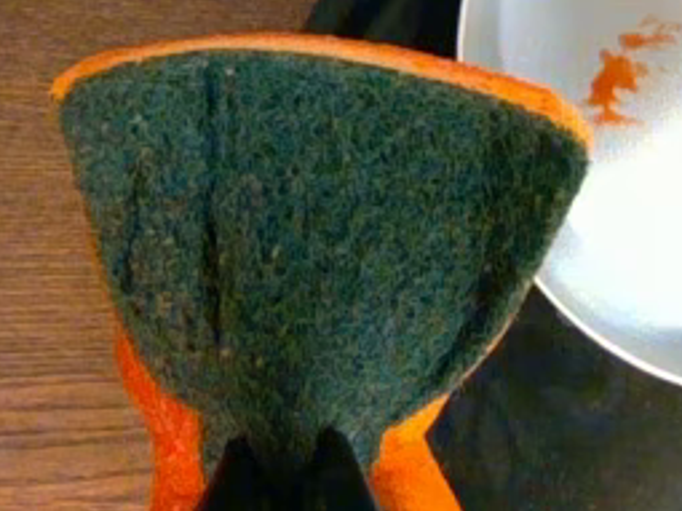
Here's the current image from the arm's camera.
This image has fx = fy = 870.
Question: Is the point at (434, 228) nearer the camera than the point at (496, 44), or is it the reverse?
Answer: The point at (434, 228)

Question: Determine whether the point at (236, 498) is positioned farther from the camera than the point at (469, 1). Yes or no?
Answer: No

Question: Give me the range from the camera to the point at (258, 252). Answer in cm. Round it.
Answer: 9 centimetres

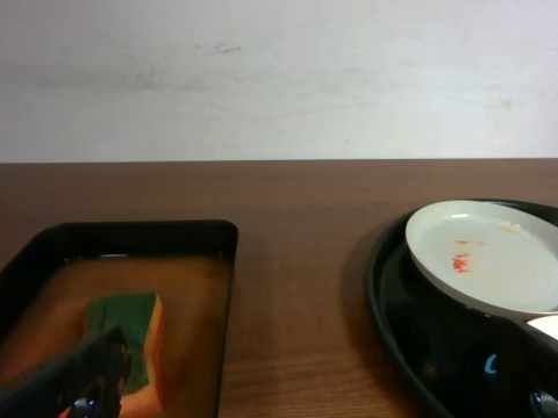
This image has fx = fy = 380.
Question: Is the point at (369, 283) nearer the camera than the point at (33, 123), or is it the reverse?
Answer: The point at (369, 283)

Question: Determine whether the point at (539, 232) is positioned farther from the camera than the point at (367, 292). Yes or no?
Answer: Yes

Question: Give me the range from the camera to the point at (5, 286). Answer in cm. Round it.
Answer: 32 centimetres

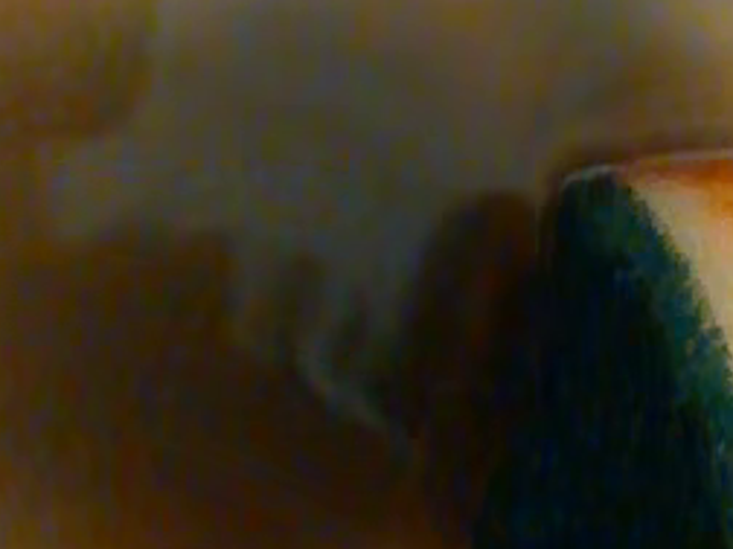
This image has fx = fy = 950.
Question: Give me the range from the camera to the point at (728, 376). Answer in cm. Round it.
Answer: 7 centimetres

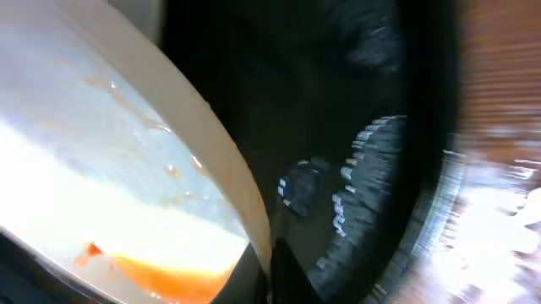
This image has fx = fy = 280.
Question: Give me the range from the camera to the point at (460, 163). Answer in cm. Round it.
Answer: 12 centimetres

